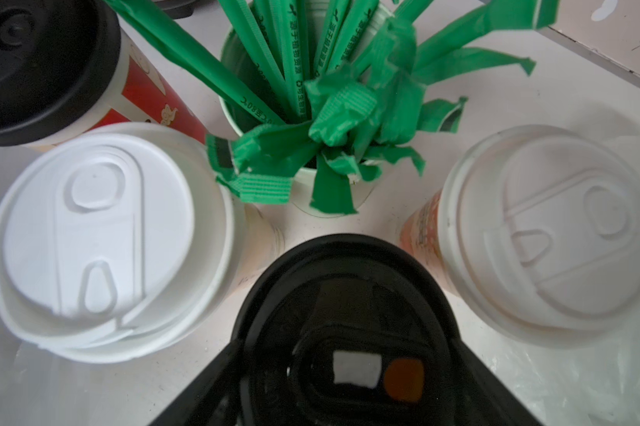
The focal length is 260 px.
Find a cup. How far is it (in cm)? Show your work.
Pixel: (534, 235)
Edge pixels: (478, 314), (616, 156)
Apparent size = √((616 − 478)² + (314 − 156)²) = 210 px
True size ≈ 8.2 cm
Distance = focal length × true size ÷ apparent size = 260 × 8.2 ÷ 210 = 10.2 cm
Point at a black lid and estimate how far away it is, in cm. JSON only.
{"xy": [49, 37], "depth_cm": 10.4}
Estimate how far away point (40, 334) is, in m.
0.084
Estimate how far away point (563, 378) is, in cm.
25.5
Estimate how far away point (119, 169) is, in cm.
9.7
